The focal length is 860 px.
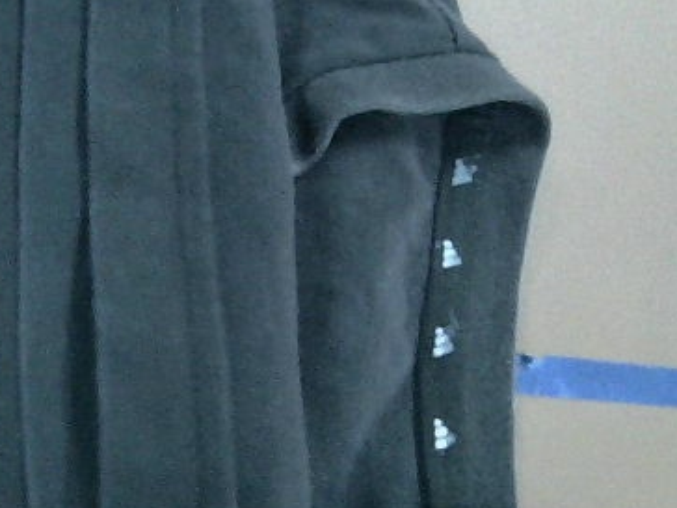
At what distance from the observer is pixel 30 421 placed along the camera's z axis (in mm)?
145

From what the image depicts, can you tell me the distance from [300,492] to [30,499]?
0.048m

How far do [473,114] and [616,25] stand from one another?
0.237 feet

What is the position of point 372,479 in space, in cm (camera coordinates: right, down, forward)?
(0.7, 4.5, 17.0)

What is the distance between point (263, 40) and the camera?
0.591 ft

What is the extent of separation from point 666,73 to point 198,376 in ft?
0.548

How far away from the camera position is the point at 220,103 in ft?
0.569

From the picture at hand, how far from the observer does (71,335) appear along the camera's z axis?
151 millimetres

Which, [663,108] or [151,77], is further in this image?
[663,108]

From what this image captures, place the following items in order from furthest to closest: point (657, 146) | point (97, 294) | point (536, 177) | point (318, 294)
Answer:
point (657, 146)
point (536, 177)
point (318, 294)
point (97, 294)

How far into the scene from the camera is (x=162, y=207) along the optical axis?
16.3cm

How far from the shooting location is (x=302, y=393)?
0.167 m

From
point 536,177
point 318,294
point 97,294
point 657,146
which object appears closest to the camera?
point 97,294

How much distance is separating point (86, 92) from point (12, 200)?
0.085 ft

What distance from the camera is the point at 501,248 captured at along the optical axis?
194mm

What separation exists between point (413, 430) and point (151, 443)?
0.184ft

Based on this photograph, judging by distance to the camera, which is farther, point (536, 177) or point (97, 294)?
point (536, 177)

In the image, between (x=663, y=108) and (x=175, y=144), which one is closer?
(x=175, y=144)

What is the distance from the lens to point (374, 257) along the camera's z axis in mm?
181

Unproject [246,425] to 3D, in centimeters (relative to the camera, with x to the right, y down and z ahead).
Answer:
(-1.7, 3.2, 15.7)

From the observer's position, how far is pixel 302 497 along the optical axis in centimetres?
15.8

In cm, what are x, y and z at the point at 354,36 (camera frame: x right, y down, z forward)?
(0.3, -4.8, 19.2)

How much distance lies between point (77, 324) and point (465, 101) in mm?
99
